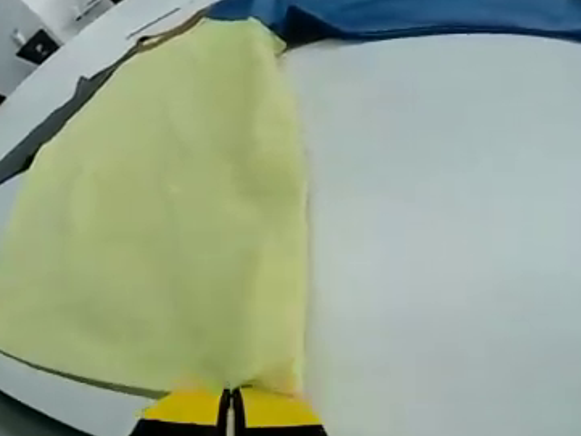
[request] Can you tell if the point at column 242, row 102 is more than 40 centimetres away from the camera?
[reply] no
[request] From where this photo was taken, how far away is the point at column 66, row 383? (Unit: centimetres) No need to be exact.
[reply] I'd say 15 centimetres.
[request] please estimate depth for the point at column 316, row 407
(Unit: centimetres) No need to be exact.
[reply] It's 11 centimetres away.
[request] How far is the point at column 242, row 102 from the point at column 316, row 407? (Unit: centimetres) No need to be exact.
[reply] About 18 centimetres.
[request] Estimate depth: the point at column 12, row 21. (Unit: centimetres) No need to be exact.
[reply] Depth: 177 centimetres.
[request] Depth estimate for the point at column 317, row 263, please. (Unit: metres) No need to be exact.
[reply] Depth: 0.14 metres.
